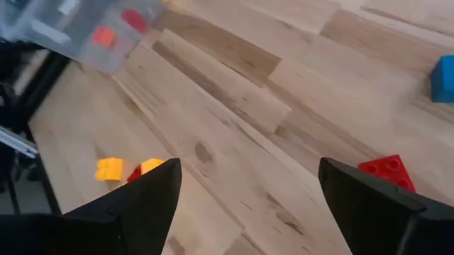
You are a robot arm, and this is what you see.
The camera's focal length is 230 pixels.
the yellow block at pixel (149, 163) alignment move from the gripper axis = left by 0.114m, down by 0.089m
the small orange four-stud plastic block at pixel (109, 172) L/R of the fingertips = left
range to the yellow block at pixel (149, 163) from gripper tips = 0.216m
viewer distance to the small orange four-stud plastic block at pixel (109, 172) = 0.336m
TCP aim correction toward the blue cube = right by 0.155m, up by 0.030m
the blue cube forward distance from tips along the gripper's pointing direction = 0.086m
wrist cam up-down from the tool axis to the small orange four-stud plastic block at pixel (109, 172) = down by 0.124m
